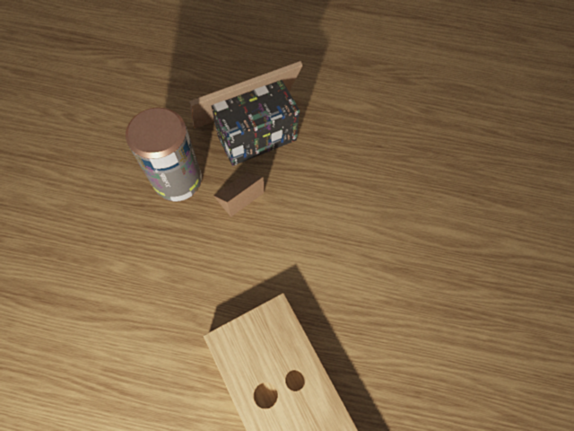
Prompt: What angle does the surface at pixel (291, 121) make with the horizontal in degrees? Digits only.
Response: 90

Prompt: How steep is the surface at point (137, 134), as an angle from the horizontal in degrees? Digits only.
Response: 0

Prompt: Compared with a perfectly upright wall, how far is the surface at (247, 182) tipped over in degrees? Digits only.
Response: 41

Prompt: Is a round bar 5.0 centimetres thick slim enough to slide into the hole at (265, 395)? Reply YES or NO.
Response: NO

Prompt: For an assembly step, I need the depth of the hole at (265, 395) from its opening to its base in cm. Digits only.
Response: 1.7

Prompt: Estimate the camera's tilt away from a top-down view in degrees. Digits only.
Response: 22

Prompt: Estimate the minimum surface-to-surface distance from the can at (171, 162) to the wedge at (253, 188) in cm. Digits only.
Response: 2.2

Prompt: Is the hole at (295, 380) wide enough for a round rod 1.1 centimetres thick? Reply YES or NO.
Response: YES

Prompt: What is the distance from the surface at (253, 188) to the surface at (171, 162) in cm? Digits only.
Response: 11.0

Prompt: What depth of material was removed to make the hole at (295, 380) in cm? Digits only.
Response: 1.9

